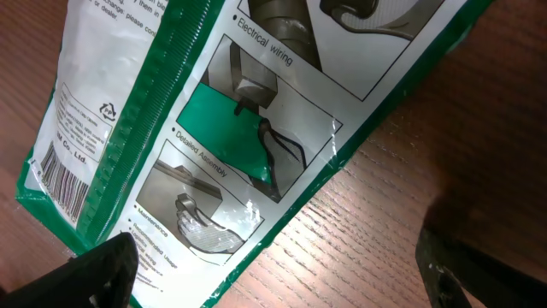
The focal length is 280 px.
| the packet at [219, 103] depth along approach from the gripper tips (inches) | 1.2 |
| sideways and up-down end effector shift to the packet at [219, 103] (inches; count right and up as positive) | [-0.8, 1.7] |
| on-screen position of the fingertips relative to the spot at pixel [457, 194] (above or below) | below |
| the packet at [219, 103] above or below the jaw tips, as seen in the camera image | above |
